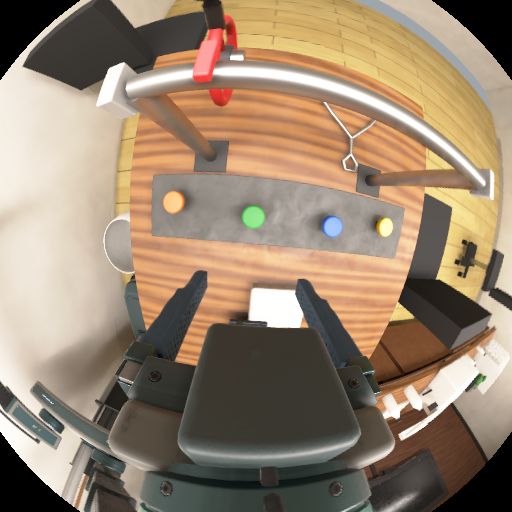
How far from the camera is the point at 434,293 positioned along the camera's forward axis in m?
0.50

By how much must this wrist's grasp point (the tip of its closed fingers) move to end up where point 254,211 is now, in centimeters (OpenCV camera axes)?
(0.1, -10.7, 17.1)

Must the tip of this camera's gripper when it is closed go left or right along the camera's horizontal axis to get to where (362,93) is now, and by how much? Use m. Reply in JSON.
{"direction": "right", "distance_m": 0.071}

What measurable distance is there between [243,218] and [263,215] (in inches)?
1.47

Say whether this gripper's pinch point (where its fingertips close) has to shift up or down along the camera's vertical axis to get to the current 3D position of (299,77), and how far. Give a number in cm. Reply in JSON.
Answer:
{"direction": "up", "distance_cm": 13.0}

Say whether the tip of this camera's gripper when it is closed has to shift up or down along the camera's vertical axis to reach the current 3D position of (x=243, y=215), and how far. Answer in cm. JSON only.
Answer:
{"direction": "up", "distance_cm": 9.9}

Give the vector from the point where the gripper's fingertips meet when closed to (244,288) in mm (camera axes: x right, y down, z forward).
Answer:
(-24, 51, 267)

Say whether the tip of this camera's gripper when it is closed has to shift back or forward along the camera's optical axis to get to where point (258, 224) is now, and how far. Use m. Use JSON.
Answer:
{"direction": "forward", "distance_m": 0.178}

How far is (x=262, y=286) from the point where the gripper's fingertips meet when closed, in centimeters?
24.6

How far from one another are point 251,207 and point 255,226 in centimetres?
3.6

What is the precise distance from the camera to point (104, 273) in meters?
1.02

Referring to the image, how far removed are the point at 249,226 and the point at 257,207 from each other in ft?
0.13

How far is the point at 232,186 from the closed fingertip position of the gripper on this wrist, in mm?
254

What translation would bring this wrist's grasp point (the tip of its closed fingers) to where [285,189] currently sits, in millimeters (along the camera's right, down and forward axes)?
(63, -159, 193)

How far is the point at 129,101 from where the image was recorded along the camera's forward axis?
3.10 inches

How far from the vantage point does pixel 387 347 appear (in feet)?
3.50

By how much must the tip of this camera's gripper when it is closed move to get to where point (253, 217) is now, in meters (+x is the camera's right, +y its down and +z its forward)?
(-0.001, -0.096, 0.174)

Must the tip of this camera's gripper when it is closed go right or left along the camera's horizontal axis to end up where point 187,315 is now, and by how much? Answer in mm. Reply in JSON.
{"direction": "left", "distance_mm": 39}

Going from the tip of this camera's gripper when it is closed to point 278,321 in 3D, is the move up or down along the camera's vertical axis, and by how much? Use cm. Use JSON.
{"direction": "down", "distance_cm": 13.1}

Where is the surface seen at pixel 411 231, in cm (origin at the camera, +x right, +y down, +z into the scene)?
(43.8, -6.9, 39.6)
